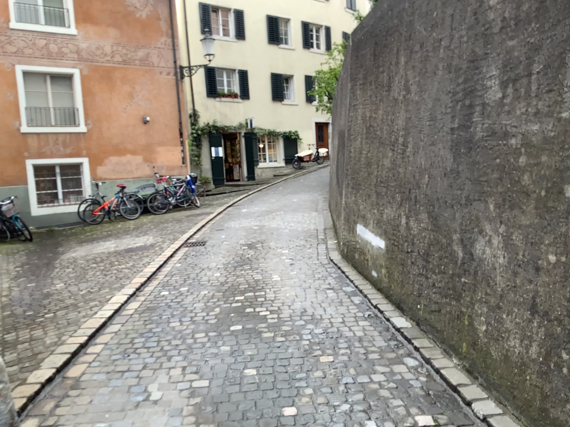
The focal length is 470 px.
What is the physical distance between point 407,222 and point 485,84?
1.35 metres

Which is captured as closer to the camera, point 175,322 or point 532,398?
point 532,398

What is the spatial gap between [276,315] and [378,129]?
6.64 ft

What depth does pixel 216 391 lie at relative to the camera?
2.86 metres

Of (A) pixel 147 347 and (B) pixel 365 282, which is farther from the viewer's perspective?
(B) pixel 365 282

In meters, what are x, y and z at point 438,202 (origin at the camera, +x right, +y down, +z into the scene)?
(1.10, -0.08, 3.26)

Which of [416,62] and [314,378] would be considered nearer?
[314,378]

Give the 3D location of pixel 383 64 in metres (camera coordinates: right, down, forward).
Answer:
(0.98, -1.42, 4.48)

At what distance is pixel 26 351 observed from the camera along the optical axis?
11.5ft

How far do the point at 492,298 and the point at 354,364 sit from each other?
101cm

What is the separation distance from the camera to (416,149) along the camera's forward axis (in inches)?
144

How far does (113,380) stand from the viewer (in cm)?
304

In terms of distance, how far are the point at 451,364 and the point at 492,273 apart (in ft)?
2.34

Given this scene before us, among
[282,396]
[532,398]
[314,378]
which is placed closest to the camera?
[532,398]

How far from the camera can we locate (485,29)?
276 cm

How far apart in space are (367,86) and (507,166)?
8.86ft

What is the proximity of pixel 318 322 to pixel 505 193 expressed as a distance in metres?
1.94

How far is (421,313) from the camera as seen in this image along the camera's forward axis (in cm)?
353

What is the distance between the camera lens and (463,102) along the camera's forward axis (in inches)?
117

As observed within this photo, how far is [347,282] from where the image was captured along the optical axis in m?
4.94

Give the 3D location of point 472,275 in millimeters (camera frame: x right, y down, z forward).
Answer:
(1153, 373, 2826)

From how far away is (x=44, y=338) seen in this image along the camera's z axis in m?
3.76

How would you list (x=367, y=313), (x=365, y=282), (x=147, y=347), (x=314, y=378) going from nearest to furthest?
1. (x=314, y=378)
2. (x=147, y=347)
3. (x=367, y=313)
4. (x=365, y=282)
